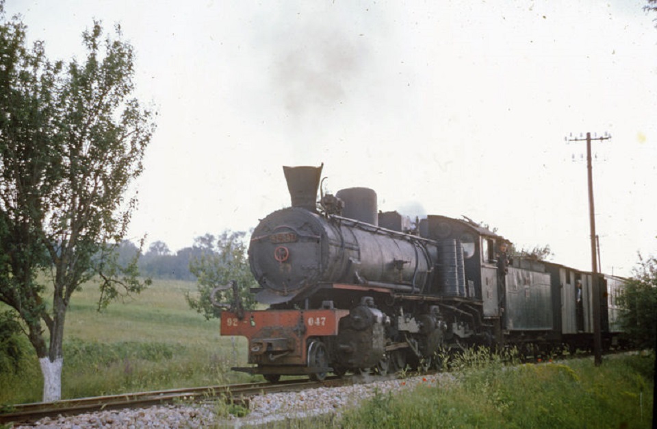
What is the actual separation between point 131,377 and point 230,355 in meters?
7.59

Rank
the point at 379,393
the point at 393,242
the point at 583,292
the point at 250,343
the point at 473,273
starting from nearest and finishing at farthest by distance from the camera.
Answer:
the point at 379,393
the point at 250,343
the point at 393,242
the point at 473,273
the point at 583,292

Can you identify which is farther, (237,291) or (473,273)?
(473,273)

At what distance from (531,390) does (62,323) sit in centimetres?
935

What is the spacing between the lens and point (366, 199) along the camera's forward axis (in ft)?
45.5

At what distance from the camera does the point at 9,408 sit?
26.3 ft

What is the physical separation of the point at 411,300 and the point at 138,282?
6467 mm

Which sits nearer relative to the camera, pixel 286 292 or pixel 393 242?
pixel 286 292

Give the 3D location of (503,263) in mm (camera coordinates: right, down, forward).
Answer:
(5467, 1530, 18016)

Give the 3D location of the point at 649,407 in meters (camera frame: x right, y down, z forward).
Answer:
(5.72, 3.43, 10.27)

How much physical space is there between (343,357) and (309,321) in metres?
1.42

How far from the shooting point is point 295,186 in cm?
1235

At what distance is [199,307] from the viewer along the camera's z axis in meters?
22.7

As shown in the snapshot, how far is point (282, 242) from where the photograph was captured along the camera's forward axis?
11836 millimetres

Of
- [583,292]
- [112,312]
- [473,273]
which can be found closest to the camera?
[473,273]

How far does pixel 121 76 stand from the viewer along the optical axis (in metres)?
13.1

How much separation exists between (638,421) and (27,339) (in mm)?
14296

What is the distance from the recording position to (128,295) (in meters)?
13.1

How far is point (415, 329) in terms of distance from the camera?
1389 cm

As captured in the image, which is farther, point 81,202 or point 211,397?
point 81,202

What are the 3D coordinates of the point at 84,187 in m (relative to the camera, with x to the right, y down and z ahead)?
(-5.22, -0.58, 12.33)

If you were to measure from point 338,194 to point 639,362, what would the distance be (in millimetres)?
11235

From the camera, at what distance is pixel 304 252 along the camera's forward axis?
38.0 feet
